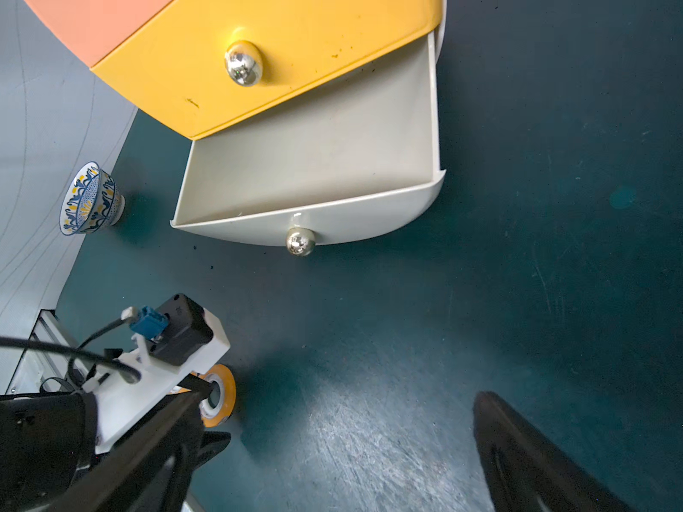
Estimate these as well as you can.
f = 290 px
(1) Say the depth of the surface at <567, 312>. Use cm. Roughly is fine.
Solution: Roughly 19 cm
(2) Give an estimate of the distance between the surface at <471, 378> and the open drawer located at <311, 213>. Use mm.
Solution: Roughly 151 mm
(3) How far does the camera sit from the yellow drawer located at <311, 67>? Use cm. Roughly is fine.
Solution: Roughly 19 cm
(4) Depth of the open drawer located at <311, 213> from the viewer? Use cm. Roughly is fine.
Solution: Roughly 19 cm
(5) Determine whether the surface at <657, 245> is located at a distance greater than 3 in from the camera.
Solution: Yes
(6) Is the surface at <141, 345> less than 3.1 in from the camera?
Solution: No
